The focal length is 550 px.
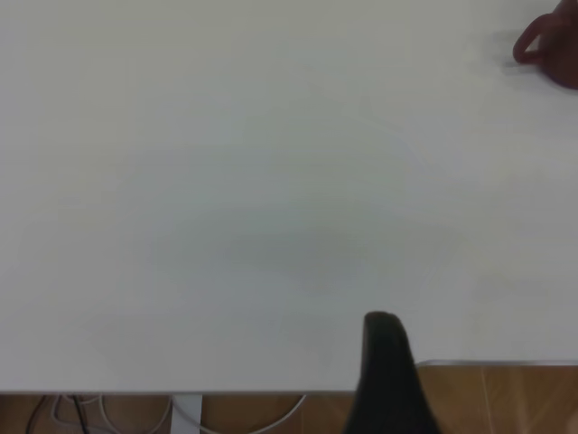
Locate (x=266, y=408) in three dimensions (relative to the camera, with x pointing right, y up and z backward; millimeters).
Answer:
(-64, -420, -1265)

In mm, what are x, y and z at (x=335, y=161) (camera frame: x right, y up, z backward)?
(39, 61, -538)

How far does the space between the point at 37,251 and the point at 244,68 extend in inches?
10.74

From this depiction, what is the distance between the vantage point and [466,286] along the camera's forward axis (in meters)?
0.485

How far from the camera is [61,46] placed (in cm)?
59.5

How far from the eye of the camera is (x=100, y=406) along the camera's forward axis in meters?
1.252

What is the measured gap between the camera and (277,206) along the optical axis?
0.517 meters

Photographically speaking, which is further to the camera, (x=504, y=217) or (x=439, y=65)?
(x=439, y=65)

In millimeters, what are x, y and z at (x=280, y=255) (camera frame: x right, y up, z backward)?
(-13, -29, -496)

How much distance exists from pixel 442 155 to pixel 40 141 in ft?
1.289

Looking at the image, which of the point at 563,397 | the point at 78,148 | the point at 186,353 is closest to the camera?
the point at 186,353

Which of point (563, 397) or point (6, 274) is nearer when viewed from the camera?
point (6, 274)

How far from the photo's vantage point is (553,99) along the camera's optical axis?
0.570 meters

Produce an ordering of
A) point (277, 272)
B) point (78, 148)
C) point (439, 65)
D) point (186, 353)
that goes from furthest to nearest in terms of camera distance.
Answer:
1. point (439, 65)
2. point (78, 148)
3. point (277, 272)
4. point (186, 353)

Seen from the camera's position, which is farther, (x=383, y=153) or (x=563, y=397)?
(x=563, y=397)

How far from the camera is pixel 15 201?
517 mm

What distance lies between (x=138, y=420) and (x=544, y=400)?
914 millimetres

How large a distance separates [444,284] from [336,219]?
11.2 cm

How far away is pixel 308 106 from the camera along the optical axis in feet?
1.854

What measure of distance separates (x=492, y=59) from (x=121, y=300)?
17.59 inches

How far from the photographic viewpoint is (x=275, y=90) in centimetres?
57.3

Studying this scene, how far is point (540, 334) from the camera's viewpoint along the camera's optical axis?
468 millimetres

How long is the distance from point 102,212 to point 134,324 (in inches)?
4.46
